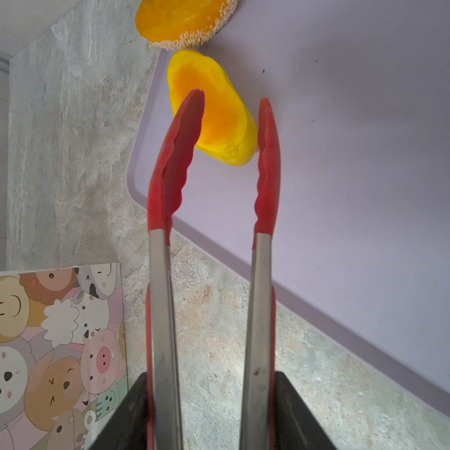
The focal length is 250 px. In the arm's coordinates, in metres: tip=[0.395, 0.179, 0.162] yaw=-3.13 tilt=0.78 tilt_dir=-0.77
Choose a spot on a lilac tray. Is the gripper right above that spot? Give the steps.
Lilac tray: pixel (427, 97)
Where the gripper would land: (207, 387)
Gap right in the image: about 0.082 m
Gap up in the image: about 0.141 m
Image right, in the arm's axes = (cos(yaw), sin(yaw)) = (cos(-3.13), sin(-3.13)) = (-1.000, -0.012)
Image up, in the arm's axes = (-sin(yaw), cos(yaw)) = (0.012, -1.000)
Move = gap right * image right + gap up * image up = 0.082 * (-1.000, -0.012) + 0.141 * (0.012, -1.000) = (-0.080, -0.142) m
New position = tip + move = (0.395, 0.179) + (-0.080, -0.142) = (0.315, 0.037) m
Distance to move = sqrt((-0.080)^2 + (-0.142)^2) = 0.163 m
Lined up (within 0.02 m)? 0.163 >= 0.02, so no
